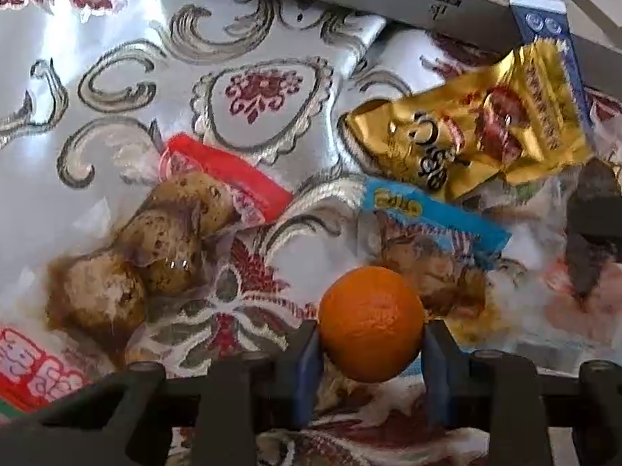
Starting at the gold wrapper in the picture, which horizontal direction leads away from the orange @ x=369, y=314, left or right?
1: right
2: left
1
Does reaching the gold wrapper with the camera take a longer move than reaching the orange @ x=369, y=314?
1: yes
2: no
1
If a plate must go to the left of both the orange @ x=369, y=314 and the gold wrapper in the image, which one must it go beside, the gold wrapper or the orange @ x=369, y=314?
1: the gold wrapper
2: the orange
2
